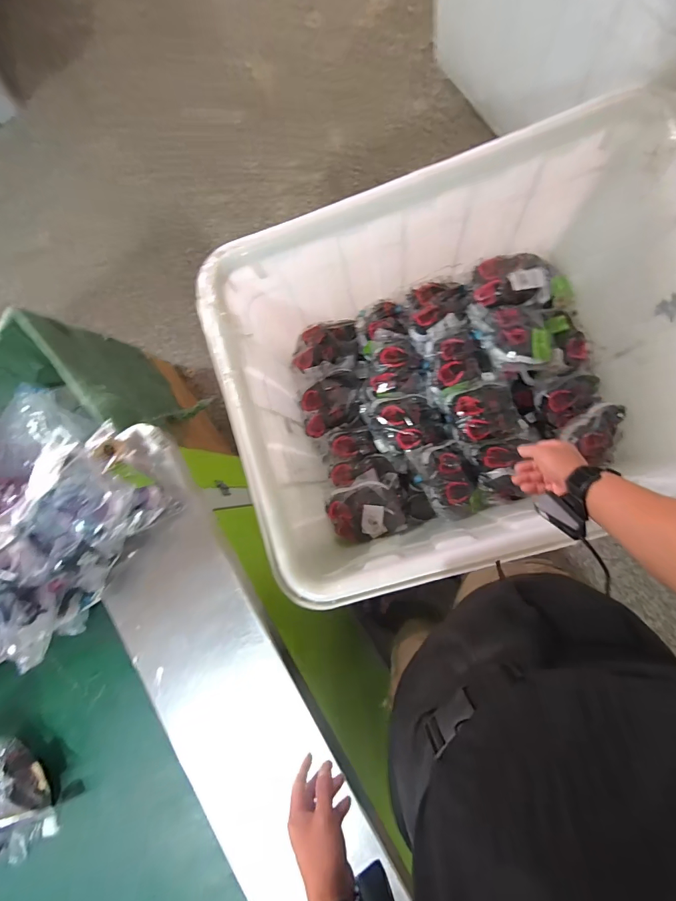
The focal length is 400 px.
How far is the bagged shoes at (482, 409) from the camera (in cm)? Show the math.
Endpoints: (450, 425), (513, 401)
Actual size ≈ 17.3 cm
Size in pixels = √((513 - 450)² + (425 - 401)²) = 67 px
Depth = focal length × actual size / size in pixels = 400 × 17.3 / 67 = 103.3 cm
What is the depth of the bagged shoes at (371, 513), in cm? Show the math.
Endpoints: (331, 524), (400, 500)
Actual size ≈ 18.9 cm
Size in pixels = √((400 - 331)² + (524 - 500)²) = 73 px
Depth = focal length × actual size / size in pixels = 400 × 18.9 / 73 = 103.6 cm
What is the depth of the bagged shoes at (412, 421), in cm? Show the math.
Endpoints: (370, 431), (440, 416)
Actual size ≈ 19.2 cm
Size in pixels = √((440 - 370)² + (431 - 416)²) = 72 px
Depth = focal length × actual size / size in pixels = 400 × 19.2 / 72 = 106.7 cm
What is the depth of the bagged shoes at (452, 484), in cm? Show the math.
Endpoints: (429, 448), (466, 516)
Actual size ≈ 19.9 cm
Size in pixels = √((466 - 429)² + (516 - 448)²) = 77 px
Depth = focal length × actual size / size in pixels = 400 × 19.9 / 77 = 103.4 cm
